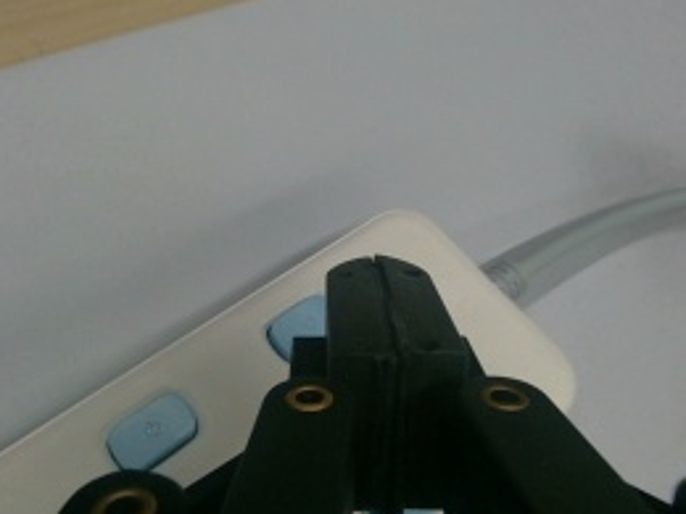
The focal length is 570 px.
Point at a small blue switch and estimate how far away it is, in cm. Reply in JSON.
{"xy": [154, 433], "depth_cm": 12.2}
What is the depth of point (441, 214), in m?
0.20
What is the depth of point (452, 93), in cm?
23.2
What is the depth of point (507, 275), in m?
0.17
